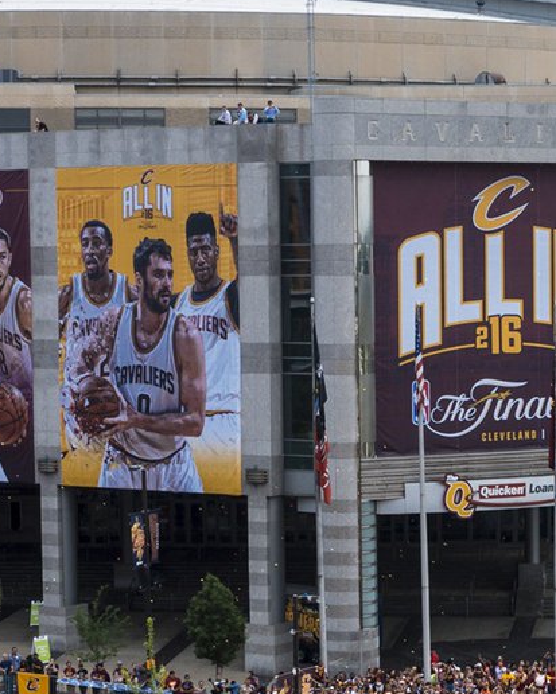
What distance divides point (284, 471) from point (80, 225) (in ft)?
38.0

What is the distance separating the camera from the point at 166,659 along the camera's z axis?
6884cm

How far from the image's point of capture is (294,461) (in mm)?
67330

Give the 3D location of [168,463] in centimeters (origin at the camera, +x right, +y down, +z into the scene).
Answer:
(-379, 405, 6901)

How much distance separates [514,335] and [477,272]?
2.51 metres

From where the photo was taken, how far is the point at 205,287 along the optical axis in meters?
67.8

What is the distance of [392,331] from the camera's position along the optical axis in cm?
6623

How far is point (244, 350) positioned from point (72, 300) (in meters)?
7.33

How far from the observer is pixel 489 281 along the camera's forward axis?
67571 mm

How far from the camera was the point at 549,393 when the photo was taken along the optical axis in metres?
68.5

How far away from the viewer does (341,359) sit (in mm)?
65333

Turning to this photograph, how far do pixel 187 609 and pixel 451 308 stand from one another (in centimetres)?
1449

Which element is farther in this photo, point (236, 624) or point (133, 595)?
point (133, 595)

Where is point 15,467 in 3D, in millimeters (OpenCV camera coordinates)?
(-9590, 4404, 72567)

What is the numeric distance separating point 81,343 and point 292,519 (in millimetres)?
13563

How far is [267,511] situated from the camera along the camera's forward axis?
220 ft

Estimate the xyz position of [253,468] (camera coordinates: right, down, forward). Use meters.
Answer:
(-0.82, 4.13, 67.15)

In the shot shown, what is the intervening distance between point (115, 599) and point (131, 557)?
10.4ft

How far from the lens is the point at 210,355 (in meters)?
67.8
